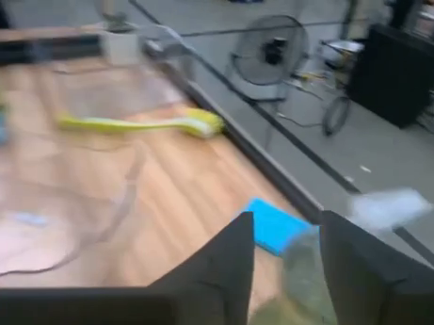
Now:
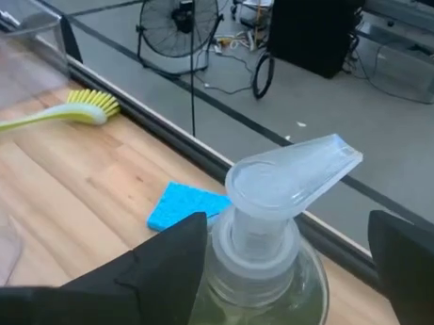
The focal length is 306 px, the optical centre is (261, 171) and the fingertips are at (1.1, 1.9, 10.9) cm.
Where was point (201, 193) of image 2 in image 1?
[279, 212]
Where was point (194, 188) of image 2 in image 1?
[273, 207]
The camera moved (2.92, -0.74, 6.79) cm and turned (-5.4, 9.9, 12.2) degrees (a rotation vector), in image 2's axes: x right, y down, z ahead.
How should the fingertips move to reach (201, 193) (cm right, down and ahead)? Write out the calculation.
In image 1: (279, 212)
Lens distortion: small
Corrected for the turn = (279, 212) rotated by (5.4, -9.9, -12.2) degrees = (232, 184)
Parallax in x = 232 - 201 = 31 px
Pixels from centre = 232 - 261 = -29 px
Depth = (focal length × move right - pixels from centre × move ahead) / parallax = (306 × 2.92 - (-29) × 6.79) / 31 = (893.52 - (-196.91)) / 31 = 1090.43 / 31 = 35.2 cm
Right of the camera = (x - centre x) × depth / focal length = (201 - 261) × 35.2 / 306 = -6.9 cm
Down from the camera = (y - centre y) × depth / focal length = (193 - 171) × 35.2 / 306 = 2.5 cm
Offset = (right, down, depth) - fingertips = (-6.9, 2.5, 35.2) - (1.1, 1.9, 10.9) = (-8.0, 0.6, 24.3) cm
Between the fingers? no
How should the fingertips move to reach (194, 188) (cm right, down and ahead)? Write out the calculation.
In image 1: (273, 207)
Lens distortion: small
Corrected for the turn = (273, 207) rotated by (5.4, -9.9, -12.2) degrees = (225, 181)
Parallax in x = 225 - 194 = 31 px
Pixels from centre = 225 - 261 = -36 px
Depth = (focal length × move right - pixels from centre × move ahead) / parallax = (306 × 2.92 - (-36) × 6.79) / 31 = (893.52 - (-244.44)) / 31 = 1137.96 / 31 = 36.7 cm
Right of the camera = (x - centre x) × depth / focal length = (194 - 261) × 36.7 / 306 = -8.0 cm
Down from the camera = (y - centre y) × depth / focal length = (188 - 171) × 36.7 / 306 = 2.0 cm
Offset = (right, down, depth) - fingertips = (-8.0, 2.0, 36.7) - (1.1, 1.9, 10.9) = (-9.1, 0.1, 25.8) cm
Between the fingers? no
